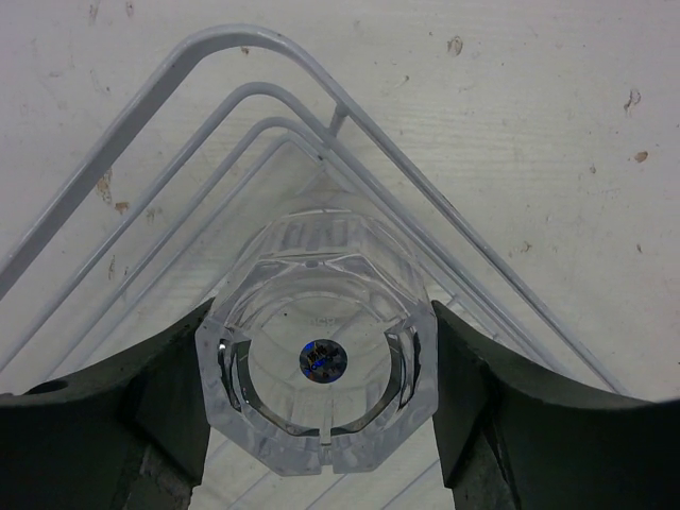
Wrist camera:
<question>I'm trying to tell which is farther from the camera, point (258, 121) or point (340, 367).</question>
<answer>Point (258, 121).</answer>
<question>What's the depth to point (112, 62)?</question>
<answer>Roughly 19.3 centimetres.</answer>
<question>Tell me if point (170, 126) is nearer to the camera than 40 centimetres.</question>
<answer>Yes.</answer>
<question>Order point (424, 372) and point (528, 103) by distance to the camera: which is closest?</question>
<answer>Point (424, 372).</answer>
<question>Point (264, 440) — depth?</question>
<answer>Roughly 10.7 centimetres.</answer>
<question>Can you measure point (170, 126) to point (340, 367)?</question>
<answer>Roughly 15.4 centimetres.</answer>
